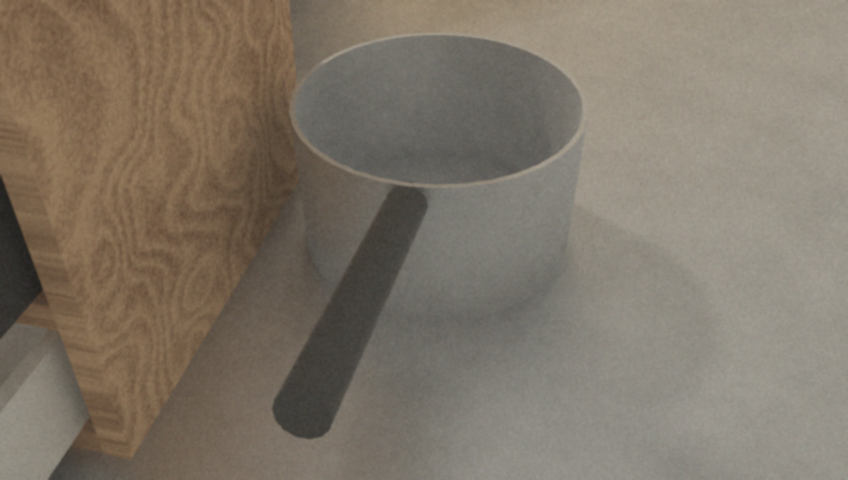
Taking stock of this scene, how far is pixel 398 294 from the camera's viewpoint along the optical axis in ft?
1.633

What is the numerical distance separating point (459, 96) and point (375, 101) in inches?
2.24

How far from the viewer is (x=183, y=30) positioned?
0.419 meters

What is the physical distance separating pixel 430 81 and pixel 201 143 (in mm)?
190

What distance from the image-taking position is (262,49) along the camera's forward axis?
51.4cm

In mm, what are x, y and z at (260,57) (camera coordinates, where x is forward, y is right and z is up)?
(513, -94, 105)

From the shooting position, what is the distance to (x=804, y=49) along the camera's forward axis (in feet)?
2.491

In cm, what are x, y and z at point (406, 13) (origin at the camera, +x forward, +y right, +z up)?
(81.4, -1.6, 20.7)

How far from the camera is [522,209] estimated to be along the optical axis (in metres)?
0.469

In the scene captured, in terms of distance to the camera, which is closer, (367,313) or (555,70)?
(367,313)

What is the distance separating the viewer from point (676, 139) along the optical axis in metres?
0.652

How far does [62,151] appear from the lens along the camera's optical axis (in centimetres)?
34.0

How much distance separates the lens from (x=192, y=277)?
0.469m

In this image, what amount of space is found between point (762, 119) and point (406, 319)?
13.43 inches

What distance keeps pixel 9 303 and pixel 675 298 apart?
353mm

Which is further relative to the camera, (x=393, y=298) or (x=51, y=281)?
(x=393, y=298)

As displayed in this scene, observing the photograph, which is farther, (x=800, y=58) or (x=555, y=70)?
(x=800, y=58)

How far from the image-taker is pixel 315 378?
0.309 metres

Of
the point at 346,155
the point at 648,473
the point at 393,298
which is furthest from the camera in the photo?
the point at 346,155

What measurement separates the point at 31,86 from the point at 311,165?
182 millimetres

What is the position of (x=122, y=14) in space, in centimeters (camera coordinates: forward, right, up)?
(36.6, -12.4, 9.3)

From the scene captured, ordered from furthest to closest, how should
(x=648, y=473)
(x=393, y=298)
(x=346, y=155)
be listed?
(x=346, y=155) > (x=393, y=298) > (x=648, y=473)

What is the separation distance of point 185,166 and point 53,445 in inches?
5.68
